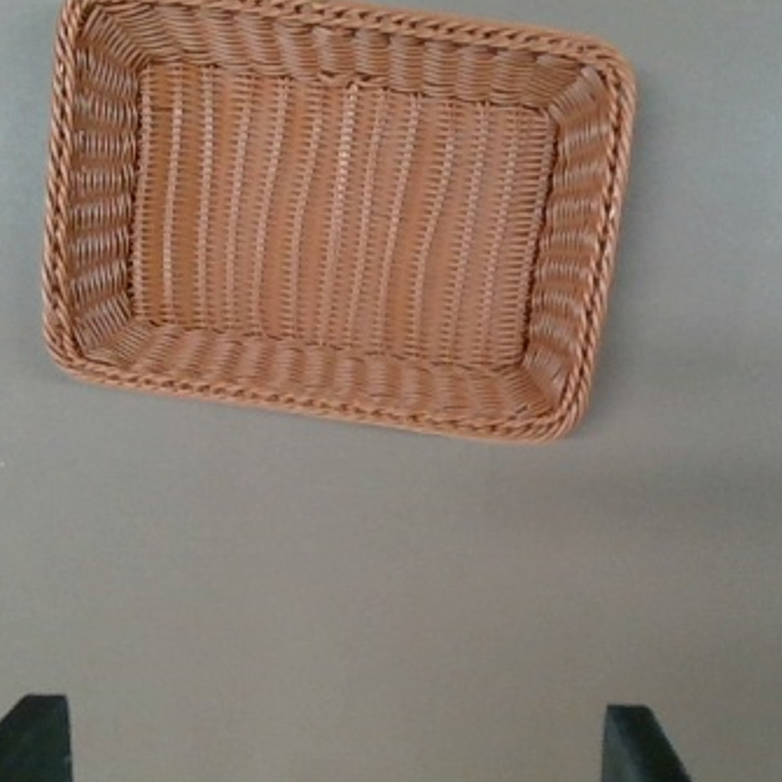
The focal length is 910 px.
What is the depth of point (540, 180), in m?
0.593
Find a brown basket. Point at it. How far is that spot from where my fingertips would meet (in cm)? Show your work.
Where the fingertips would meet: at (338, 753), depth ≈ 16.4 cm
Brown basket: at (332, 208), depth ≈ 60.2 cm
Ahead = object depth − fingertip depth = 60.2 − 16.4 = 43.8 cm
Right of the fingertips ≈ -3.1 cm
Down from the fingertips ≈ -19.7 cm
Total distance = √(ahead² + right² + down²) = √(43.8² + (-3.1)² + (-19.7)²) = 48.1 cm
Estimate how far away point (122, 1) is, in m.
0.529
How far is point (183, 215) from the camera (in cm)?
60.5
